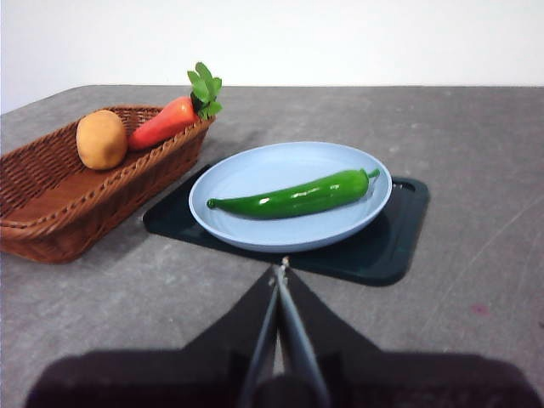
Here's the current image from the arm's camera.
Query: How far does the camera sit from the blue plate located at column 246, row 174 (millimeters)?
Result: I'd estimate 445 millimeters.
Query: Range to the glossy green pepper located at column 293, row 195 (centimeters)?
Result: 35.9 centimeters.
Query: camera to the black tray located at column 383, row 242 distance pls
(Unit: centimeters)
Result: Approximately 33.1 centimeters.
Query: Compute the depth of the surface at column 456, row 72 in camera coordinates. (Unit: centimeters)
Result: 65.9 centimeters or so.
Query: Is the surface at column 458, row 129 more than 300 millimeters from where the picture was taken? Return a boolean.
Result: true
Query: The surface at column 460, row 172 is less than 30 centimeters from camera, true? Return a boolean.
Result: false
